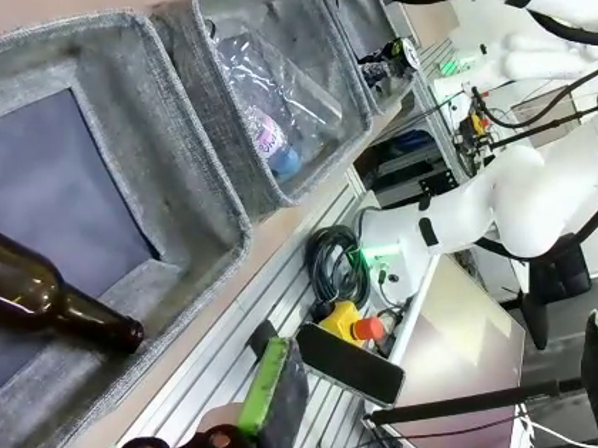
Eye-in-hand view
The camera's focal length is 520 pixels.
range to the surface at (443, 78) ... 196.9 cm
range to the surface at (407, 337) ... 100.5 cm
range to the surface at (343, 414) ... 82.0 cm
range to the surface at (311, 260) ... 89.5 cm
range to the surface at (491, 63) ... 193.2 cm
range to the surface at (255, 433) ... 10.0 cm
